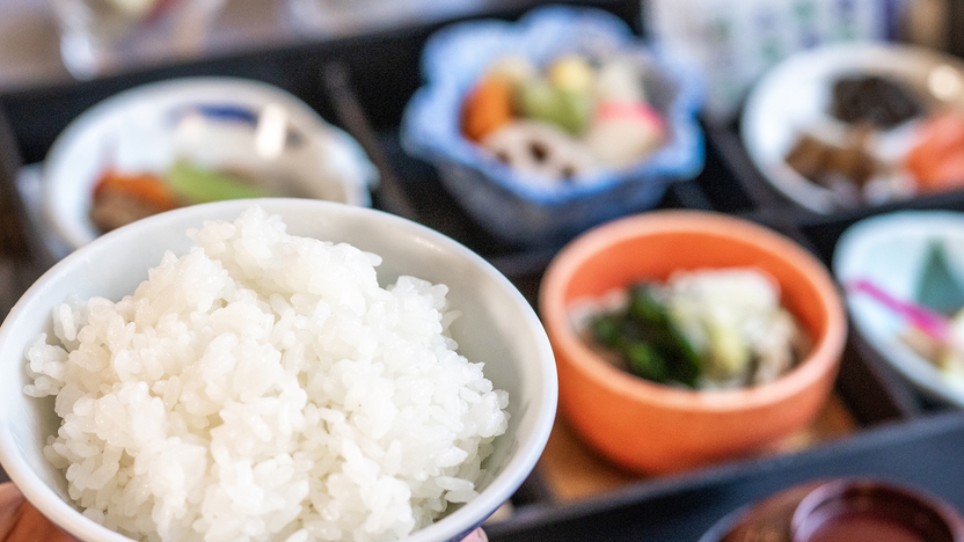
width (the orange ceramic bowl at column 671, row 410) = 10 centimeters.
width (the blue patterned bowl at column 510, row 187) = 11 centimeters.
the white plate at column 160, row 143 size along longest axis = 11 centimeters.
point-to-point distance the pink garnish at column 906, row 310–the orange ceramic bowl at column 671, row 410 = 12 centimeters.
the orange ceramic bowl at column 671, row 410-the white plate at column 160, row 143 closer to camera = The orange ceramic bowl.
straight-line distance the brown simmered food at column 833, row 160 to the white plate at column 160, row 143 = 28 centimeters.
